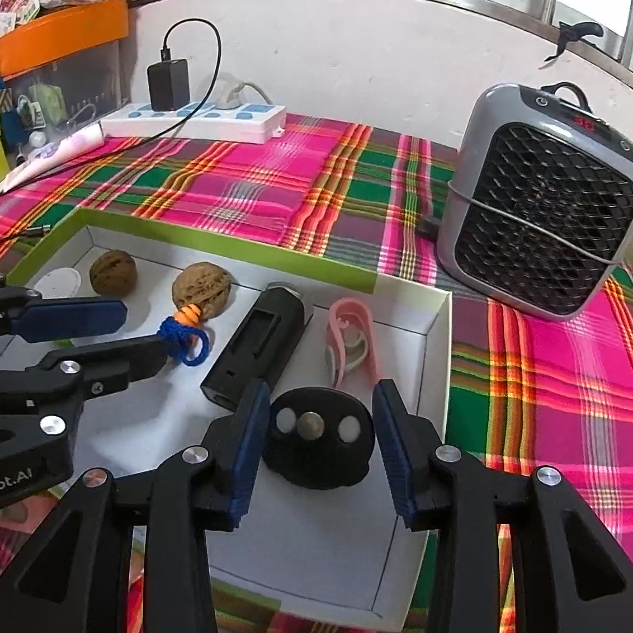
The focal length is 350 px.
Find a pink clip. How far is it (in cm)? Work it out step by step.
Pixel: (349, 332)
Edges: (327, 345), (375, 339)
Apparent size = sqrt((375 - 327)^2 + (345 - 339)^2) = 48 px
Physical size: about 2.2 cm
Distance from the camera = focal length * physical size / apparent size = 350 * 2.2 / 48 = 16.0 cm
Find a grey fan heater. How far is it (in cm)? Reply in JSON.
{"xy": [548, 188], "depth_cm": 13.9}
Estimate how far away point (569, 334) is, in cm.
19.1
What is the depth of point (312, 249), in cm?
22.4
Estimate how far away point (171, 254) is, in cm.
19.0
